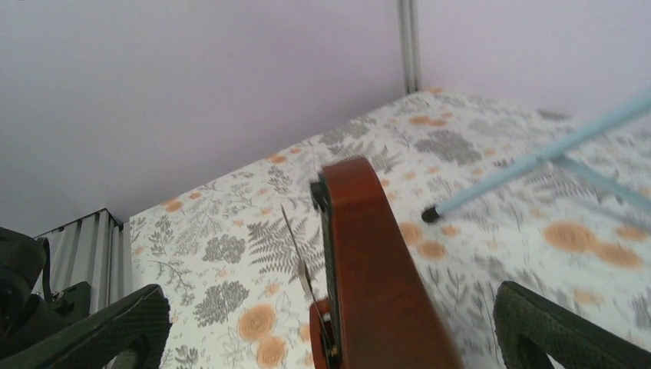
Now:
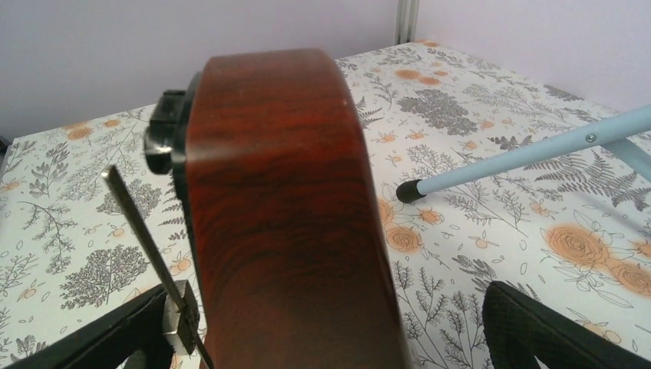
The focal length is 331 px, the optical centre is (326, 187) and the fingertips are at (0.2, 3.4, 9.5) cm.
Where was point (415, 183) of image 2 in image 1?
[434, 208]
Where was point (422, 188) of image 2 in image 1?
[439, 211]
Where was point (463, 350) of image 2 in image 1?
[484, 320]
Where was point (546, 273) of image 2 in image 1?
[545, 260]
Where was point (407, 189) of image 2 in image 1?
[429, 213]
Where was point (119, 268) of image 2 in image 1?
[229, 297]
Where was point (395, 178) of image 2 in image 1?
[420, 206]
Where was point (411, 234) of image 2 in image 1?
[437, 245]
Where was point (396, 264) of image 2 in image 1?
[428, 268]
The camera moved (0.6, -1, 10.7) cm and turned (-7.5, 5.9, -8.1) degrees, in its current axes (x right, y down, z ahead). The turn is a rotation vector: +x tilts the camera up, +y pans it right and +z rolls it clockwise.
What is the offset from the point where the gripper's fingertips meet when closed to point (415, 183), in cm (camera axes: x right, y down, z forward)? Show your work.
Match in image 1: (434, 208)
Lens distortion: small
With the camera's turn undone = (434, 208) rotated by (7.5, -5.9, 8.1) degrees = (396, 177)
Shift in x = 396 - 415 = -19 px
Pixels from centre = 396 - 326 = 70 px
Depth = (focal length * move right - pixels from centre * move ahead) / shift = (331 * 0.6 - 70 * 10.7) / (-19) = (198.6 - 749) / (-19) = -550.4 / (-19) = 29.0 cm
Right of the camera = (x - centre x) * depth / focal length = (415 - 326) * 29.0 / 331 = 7.8 cm
Down from the camera = (y - centre y) * depth / focal length = (183 - 187) * 29.0 / 331 = -0.4 cm
From the fingertips = (right, down, depth) - fingertips = (7.8, -0.4, 29.0) - (0.2, 3.4, 9.5) = (7.6, -3.8, 19.5) cm
If I closed now, would that point be between the fingertips? no
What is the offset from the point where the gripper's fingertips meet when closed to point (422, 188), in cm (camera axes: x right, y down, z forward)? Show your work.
Match in image 1: (439, 211)
Lens distortion: small
With the camera's turn undone = (439, 211) rotated by (7.5, -5.9, 8.1) degrees = (401, 180)
Shift in x = 401 - 422 = -21 px
Pixels from centre = 401 - 326 = 75 px
Depth = (focal length * move right - pixels from centre * move ahead) / shift = (331 * 0.6 - 75 * 10.7) / (-21) = (198.6 - 802.5) / (-21) = -603.9 / (-21) = 28.8 cm
Right of the camera = (x - centre x) * depth / focal length = (422 - 326) * 28.8 / 331 = 8.4 cm
Down from the camera = (y - centre y) * depth / focal length = (188 - 187) * 28.8 / 331 = 0.1 cm
From the fingertips = (right, down, depth) - fingertips = (8.4, 0.1, 28.8) - (0.2, 3.4, 9.5) = (8.2, -3.3, 19.3) cm
If I closed now, would that point be between the fingertips? no
